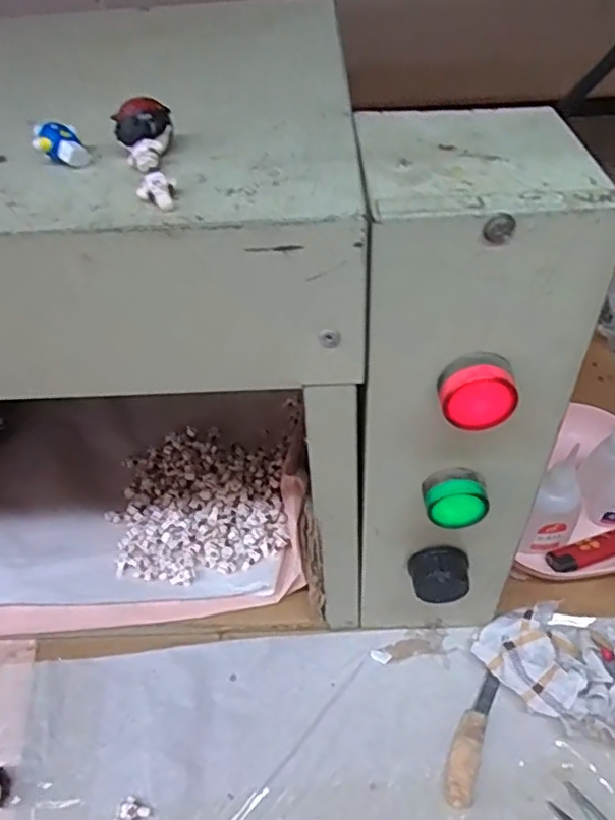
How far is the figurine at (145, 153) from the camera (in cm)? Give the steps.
Endpoints: (136, 96), (163, 211)
Physical size: about 4.0 cm
Apparent size = sqrt((163 - 136)^2 + (211 - 96)^2) = 118 px
Focal length: about 620 px
Depth = focal length * physical size / apparent size = 620 * 4.0 / 118 = 21.0 cm
